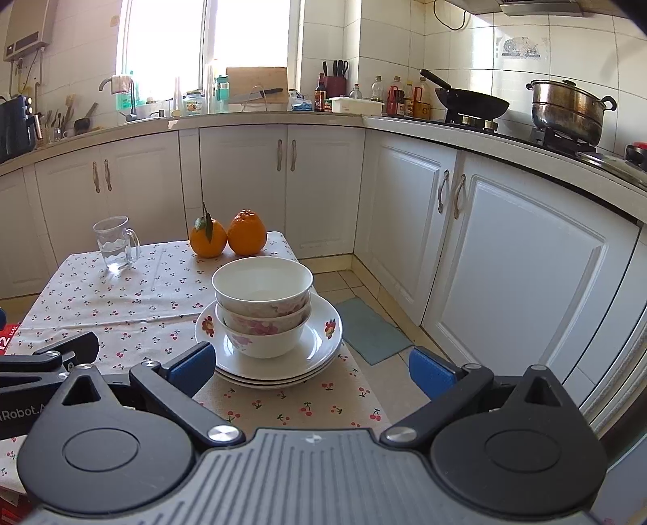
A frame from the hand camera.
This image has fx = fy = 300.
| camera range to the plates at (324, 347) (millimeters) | 359 |
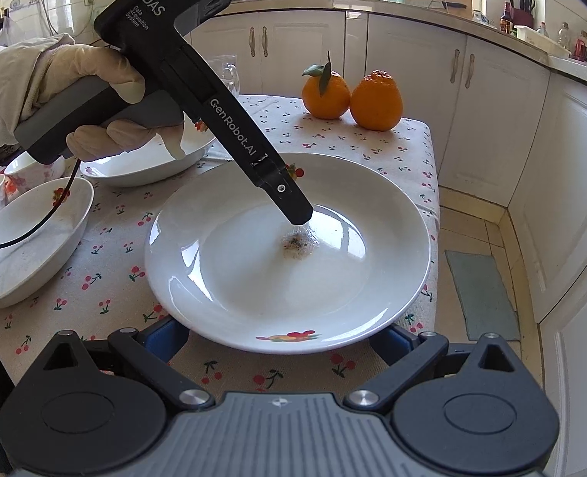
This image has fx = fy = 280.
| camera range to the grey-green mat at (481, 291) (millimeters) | 843 |
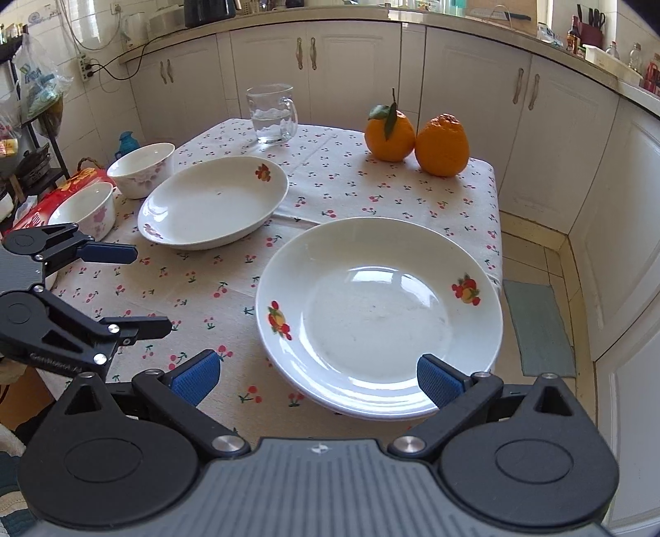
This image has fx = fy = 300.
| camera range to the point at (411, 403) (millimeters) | 164 |
